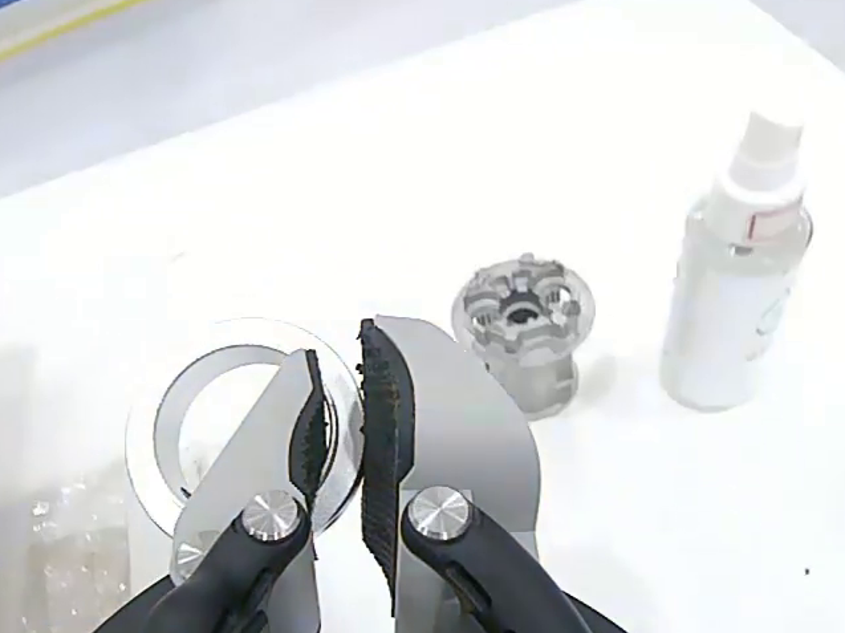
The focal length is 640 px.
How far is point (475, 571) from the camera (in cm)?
7.8
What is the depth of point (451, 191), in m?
0.397
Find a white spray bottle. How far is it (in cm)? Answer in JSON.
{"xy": [738, 270], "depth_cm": 20.8}
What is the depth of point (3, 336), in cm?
42.3
